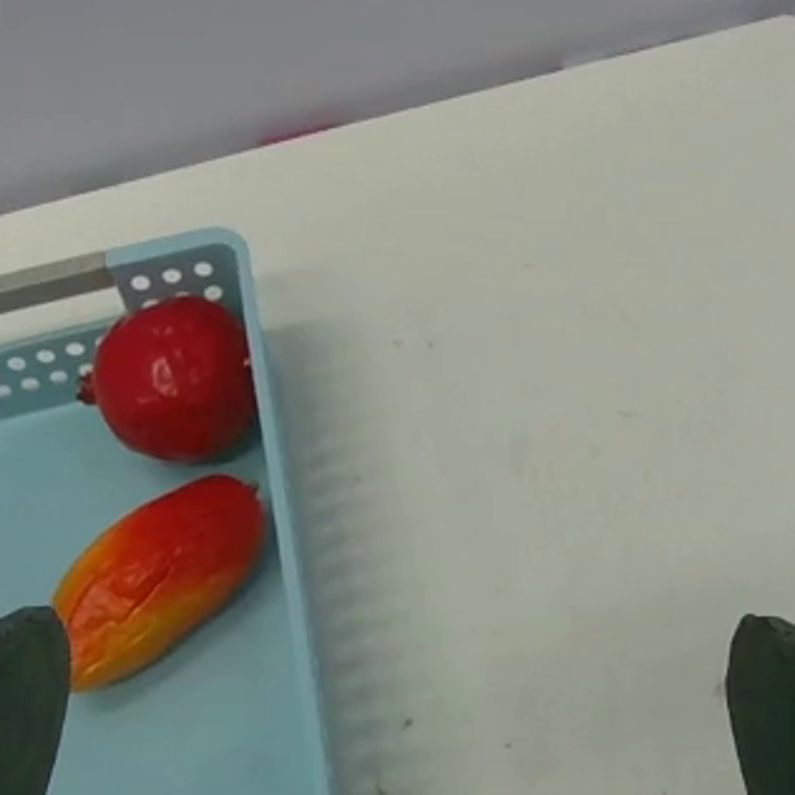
Prompt: If the photo were mistakenly rotated 180 degrees and then flipped left-to-right, which side of centre would the red-orange mango be on, left or right?
Response: left

Prompt: To tow the red-orange mango closer to the centre of the photo, which side of it should the rope be tied to, left or right?
Response: right

Prompt: Which side edge, left or right, could the red apple reach with the shorter sideways trip?
Response: left

